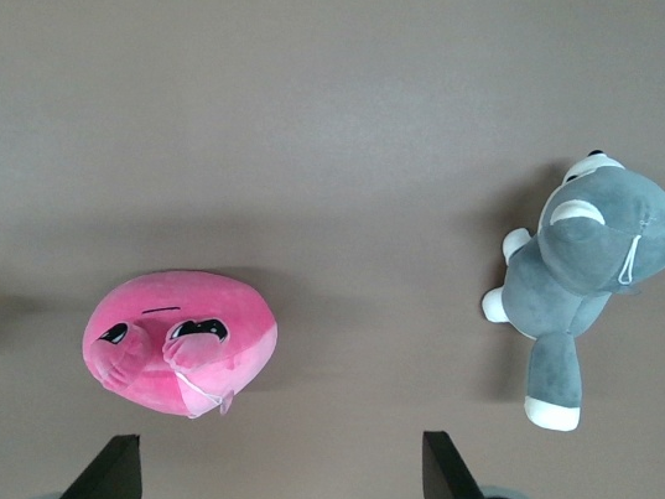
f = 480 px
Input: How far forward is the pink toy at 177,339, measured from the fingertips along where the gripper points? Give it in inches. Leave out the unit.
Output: 8.3
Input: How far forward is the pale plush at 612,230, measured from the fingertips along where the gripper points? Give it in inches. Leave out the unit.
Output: 9.5
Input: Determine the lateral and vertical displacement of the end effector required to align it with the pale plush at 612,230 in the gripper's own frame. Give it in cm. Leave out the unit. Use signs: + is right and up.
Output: [26.3, 6.2]
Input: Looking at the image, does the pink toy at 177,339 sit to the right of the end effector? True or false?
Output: false
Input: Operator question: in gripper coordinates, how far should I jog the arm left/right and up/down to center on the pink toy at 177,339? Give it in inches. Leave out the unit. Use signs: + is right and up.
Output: [-3.7, -0.9]
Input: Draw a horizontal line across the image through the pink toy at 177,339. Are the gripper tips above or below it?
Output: below
